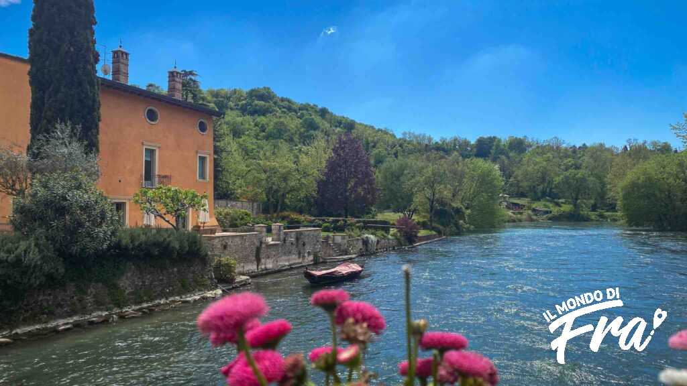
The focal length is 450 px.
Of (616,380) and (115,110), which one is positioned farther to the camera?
(115,110)

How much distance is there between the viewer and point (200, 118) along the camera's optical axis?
2820 cm

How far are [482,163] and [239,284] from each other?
5805cm

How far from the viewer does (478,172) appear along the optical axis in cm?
6956

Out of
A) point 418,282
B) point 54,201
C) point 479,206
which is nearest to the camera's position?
point 54,201

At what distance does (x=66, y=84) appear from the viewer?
1980 cm

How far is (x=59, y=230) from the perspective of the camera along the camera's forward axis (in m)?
15.1

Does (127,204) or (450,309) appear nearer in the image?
(450,309)

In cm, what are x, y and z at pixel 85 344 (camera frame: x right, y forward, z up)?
(-768, 1348, -452)

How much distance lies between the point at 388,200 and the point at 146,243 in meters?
54.4

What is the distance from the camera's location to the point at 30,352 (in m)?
12.6

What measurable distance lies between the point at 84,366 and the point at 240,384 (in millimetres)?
12586

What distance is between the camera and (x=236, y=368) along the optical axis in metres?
1.77

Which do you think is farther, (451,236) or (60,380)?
(451,236)

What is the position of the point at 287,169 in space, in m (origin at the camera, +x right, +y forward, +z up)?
(-5.64, 45.62, 2.40)

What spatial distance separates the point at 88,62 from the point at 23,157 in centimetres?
535

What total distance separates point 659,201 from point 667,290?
42089 mm

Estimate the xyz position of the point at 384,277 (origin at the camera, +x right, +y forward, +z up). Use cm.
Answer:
(222, 2478, -461)

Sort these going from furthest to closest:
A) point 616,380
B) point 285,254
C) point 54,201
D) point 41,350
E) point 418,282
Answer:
point 285,254
point 418,282
point 54,201
point 41,350
point 616,380

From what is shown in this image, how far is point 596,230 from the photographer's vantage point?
2112 inches

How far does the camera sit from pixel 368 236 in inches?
1494

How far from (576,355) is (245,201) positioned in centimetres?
3727

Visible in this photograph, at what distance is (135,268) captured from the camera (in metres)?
17.9
